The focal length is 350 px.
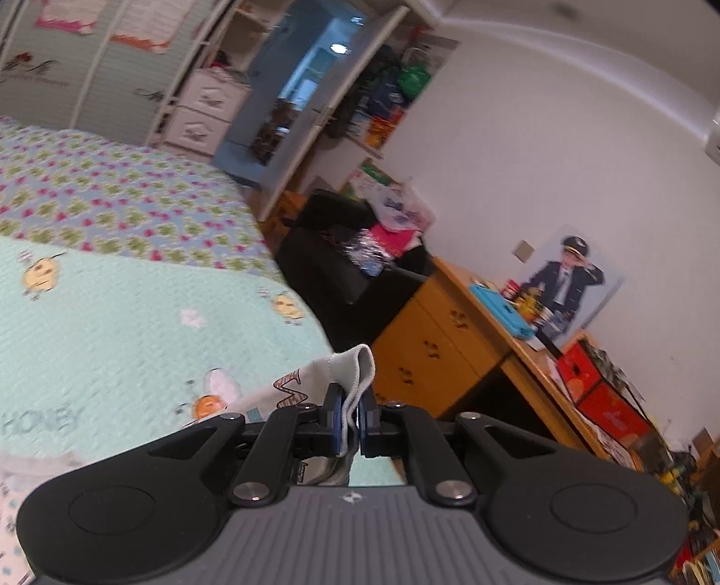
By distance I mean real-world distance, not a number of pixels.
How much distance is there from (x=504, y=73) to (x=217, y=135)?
183.9 cm

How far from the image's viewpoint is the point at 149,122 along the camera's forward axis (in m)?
1.643

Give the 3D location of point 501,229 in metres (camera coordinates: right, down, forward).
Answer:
(0.726, -0.330, 1.642)

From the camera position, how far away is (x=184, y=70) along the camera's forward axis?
5.068ft

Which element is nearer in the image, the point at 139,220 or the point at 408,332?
the point at 139,220

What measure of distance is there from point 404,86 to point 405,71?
0.141 meters

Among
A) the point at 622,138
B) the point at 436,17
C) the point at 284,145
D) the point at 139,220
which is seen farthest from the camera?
the point at 284,145

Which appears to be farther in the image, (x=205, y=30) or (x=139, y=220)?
(x=205, y=30)

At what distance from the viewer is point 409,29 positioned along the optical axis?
6.991ft

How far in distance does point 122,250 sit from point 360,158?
2050 millimetres

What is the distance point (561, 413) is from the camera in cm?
86.4

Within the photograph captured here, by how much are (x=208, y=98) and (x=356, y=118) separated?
1.176m

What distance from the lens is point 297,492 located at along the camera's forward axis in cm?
5.8

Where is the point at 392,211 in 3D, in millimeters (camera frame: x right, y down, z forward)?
(182, -450, 1872)

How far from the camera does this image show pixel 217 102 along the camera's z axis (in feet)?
5.811

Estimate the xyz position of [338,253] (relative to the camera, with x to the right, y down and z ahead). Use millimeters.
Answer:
(-103, -183, 1627)

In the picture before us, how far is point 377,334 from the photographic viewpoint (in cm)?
139.4

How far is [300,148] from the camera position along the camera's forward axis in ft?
7.427

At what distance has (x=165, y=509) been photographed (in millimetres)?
46

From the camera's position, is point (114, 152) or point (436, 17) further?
point (436, 17)

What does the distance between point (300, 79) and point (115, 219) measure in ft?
13.861

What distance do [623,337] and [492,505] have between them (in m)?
1.616

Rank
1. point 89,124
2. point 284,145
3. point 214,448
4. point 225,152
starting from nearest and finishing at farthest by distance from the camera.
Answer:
point 214,448
point 89,124
point 284,145
point 225,152
